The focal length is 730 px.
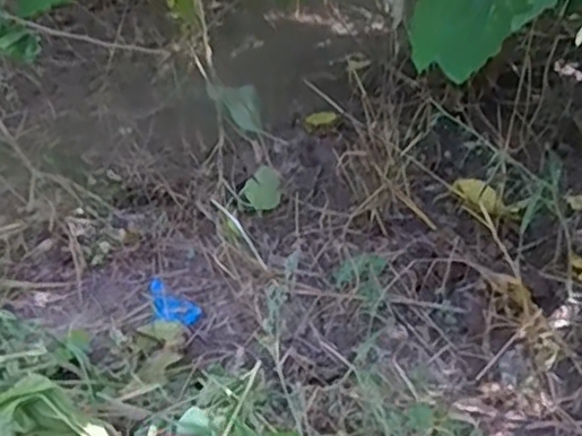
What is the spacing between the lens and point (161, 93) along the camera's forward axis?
5.398 feet

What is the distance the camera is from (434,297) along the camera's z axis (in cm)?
123.9

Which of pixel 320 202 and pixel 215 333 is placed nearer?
pixel 215 333

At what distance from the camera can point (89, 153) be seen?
5.585 feet

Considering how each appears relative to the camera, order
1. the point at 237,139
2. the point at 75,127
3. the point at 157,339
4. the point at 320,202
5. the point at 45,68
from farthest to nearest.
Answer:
the point at 45,68, the point at 75,127, the point at 320,202, the point at 237,139, the point at 157,339

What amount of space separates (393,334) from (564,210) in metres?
0.476

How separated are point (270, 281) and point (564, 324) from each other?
1.653ft

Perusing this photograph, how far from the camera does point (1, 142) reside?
67.73 inches

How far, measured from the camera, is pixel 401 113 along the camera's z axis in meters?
1.551

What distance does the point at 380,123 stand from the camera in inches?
61.56

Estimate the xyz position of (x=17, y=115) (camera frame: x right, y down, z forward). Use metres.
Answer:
(-0.742, -0.278, 1.995)

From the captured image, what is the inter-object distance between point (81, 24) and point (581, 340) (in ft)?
6.635

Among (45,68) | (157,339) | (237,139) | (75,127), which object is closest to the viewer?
(157,339)

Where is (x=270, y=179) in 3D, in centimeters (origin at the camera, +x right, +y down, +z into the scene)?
(-3.9, -7.4, 138.5)

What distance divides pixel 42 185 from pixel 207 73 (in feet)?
1.722

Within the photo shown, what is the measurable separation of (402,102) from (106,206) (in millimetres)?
661

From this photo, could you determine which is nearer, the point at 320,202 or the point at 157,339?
the point at 157,339

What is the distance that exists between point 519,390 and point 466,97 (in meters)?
0.822

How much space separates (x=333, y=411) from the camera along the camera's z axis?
934mm

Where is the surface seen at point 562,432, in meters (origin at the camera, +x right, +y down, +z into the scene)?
(0.375, 0.296, 0.998)

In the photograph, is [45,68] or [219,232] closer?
[219,232]

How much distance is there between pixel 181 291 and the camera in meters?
1.334

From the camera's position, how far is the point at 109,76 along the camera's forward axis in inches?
79.91
